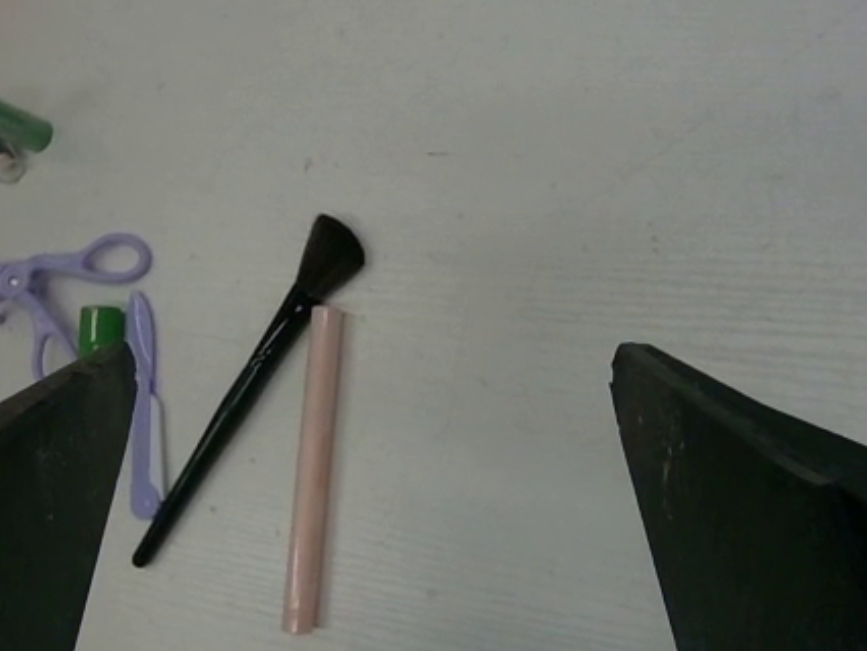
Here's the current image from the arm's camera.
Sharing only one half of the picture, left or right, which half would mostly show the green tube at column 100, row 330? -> left
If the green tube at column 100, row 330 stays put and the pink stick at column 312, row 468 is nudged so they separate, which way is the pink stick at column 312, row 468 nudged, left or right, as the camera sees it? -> right
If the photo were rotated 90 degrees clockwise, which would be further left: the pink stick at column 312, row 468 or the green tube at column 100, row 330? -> the pink stick
